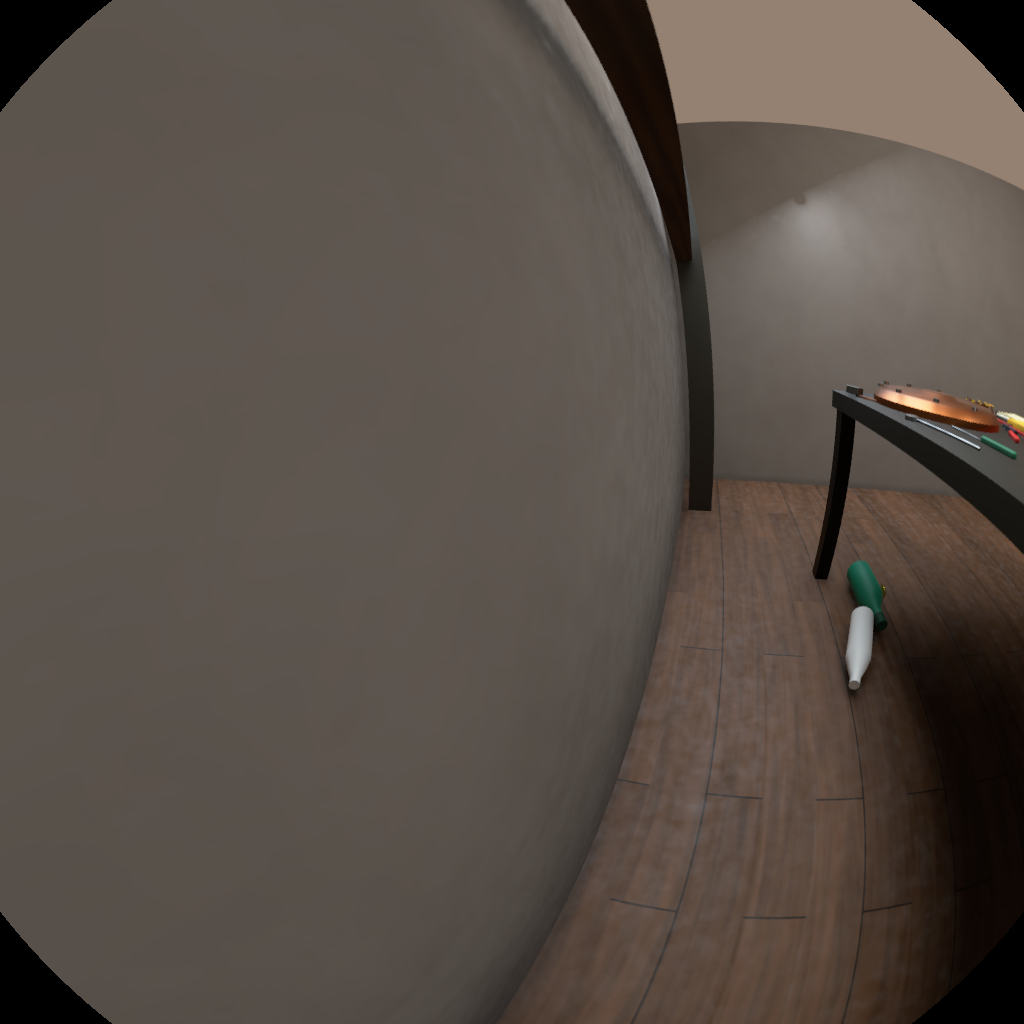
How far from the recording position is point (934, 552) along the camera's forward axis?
1106 millimetres

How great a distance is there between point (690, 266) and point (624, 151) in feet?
3.791

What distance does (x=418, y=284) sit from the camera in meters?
0.113

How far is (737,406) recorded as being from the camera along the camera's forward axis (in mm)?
2093

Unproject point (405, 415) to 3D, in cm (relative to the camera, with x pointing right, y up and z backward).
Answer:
(-3.3, 3.0, -11.6)

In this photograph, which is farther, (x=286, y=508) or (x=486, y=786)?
(x=486, y=786)

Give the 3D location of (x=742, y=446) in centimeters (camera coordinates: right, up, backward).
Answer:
(146.8, 41.7, -217.6)

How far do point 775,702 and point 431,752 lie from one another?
1113 millimetres

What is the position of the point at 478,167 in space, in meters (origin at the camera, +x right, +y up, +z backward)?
(-0.016, 0.161, -0.133)

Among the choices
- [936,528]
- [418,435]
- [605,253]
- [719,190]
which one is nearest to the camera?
[418,435]

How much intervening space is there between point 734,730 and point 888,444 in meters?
2.265

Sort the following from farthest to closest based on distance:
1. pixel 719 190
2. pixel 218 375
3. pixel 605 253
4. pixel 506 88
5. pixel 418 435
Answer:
pixel 719 190 > pixel 605 253 > pixel 506 88 > pixel 418 435 > pixel 218 375

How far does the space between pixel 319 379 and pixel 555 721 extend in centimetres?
28.0

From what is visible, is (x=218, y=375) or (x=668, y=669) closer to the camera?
(x=218, y=375)

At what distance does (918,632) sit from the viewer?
2.622 feet

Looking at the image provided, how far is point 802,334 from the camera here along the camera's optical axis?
1.710 meters

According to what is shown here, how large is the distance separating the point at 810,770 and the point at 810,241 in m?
2.576

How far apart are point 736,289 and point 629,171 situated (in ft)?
5.627

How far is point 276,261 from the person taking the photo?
0.067 m

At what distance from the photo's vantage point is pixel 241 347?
0.065 meters

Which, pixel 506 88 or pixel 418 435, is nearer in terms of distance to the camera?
pixel 418 435

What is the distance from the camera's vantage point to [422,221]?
0.358 feet

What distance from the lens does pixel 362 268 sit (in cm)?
9.1
